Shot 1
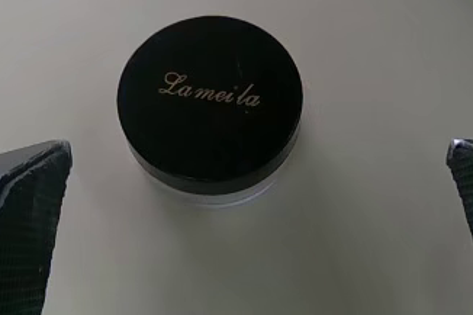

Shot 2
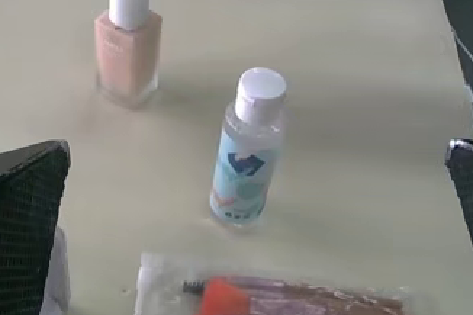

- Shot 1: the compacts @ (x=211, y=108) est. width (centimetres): 5.0
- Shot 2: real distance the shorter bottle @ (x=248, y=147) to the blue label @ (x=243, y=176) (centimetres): 2.1
